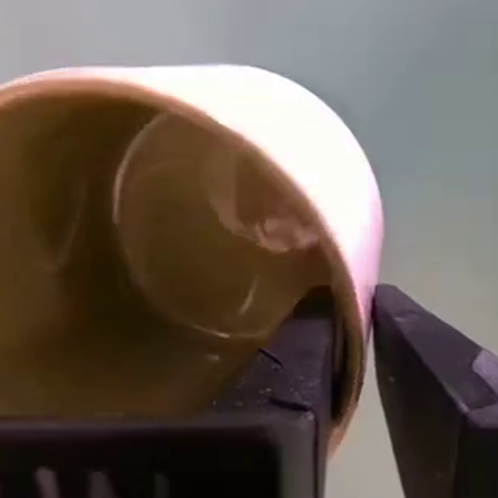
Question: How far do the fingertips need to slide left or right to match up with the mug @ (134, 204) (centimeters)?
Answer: I'd say 6.1 centimeters to the left.

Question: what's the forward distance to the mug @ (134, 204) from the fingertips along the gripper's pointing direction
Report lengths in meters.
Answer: The mug @ (134, 204): 0.034 meters.

